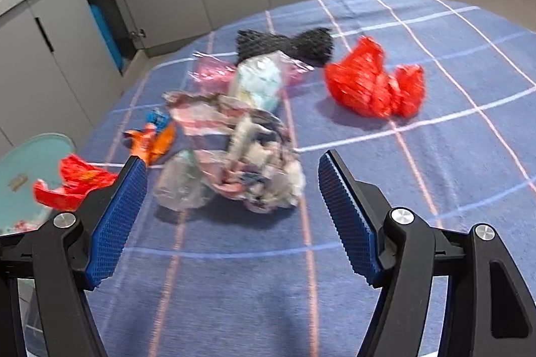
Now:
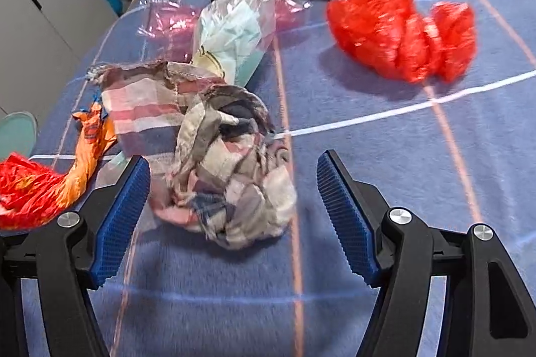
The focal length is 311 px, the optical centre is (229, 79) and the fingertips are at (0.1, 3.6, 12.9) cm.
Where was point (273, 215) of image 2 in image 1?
[292, 189]
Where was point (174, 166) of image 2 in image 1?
[229, 155]
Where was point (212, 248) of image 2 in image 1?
[245, 219]
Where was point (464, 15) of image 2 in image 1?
[417, 72]
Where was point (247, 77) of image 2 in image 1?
[269, 111]
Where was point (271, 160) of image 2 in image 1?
[289, 156]
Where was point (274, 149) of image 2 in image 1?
[290, 151]
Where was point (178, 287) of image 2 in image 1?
[219, 250]
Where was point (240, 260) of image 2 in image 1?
[266, 227]
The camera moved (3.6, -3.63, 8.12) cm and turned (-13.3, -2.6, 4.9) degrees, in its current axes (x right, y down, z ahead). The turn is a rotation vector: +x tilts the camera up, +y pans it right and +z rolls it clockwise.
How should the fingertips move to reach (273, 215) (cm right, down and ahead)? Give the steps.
Match in image 1: (292, 189)
Lens distortion: large, but it has little effect on this depth
With the camera's turn undone = (292, 189) rotated by (13.3, 2.6, -4.9) degrees = (309, 107)
Disparity in y = 107 − 215 = -108 px
Pixels from centre = 107 − 79 = 28 px
Depth = (focal length × move down − pixels from centre × move ahead) ÷ disparity = (311 × (-3.63) − 28 × 8.12) ÷ (-108) = (-1128.93 − 227.36) ÷ (-108) = -1356.29 ÷ (-108) = 12.6 cm
Right of the camera ≈ 1.9 cm
Down from the camera ≈ 6.0 cm
Offset = (right, down, depth) − fingertips = (1.9, 6.0, 12.6) − (0.1, 3.6, 12.9) = (1.8, 2.4, -0.3) cm
Between the fingers? no
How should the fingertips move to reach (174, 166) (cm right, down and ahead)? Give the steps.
Match in image 1: (229, 155)
Lens distortion: small
With the camera's turn undone = (229, 155) rotated by (13.3, 2.6, -4.9) degrees = (246, 81)
Disparity in y = 81 − 166 = -85 px
Pixels from centre = 81 − 79 = 2 px
Depth = (focal length × move down − pixels from centre × move ahead) ÷ disparity = (311 × (-3.63) − 2 × 8.12) ÷ (-85) = (-1128.93 − 16.24) ÷ (-85) = -1145.17 ÷ (-85) = 13.5 cm
Right of the camera ≈ -2.5 cm
Down from the camera ≈ 4.0 cm
Offset = (right, down, depth) − fingertips = (-2.5, 4.0, 13.5) − (0.1, 3.6, 12.9) = (-2.6, 0.4, 0.6) cm
Between the fingers? maybe
